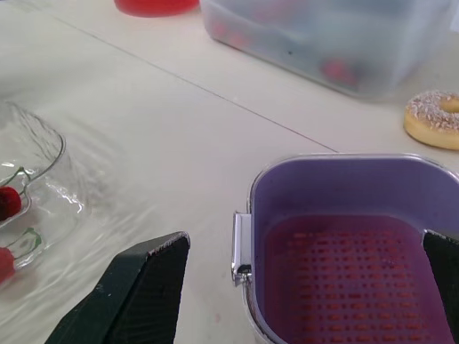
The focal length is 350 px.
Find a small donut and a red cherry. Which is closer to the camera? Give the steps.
Small donut: pixel (448, 120), depth ~ 35.7 cm
Red cherry: pixel (5, 199), depth ~ 30.2 cm
Comparison: 30.2 < 35.7
Answer: red cherry
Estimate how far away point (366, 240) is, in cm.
27.0
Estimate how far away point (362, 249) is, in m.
0.267
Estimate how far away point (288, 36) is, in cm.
45.0
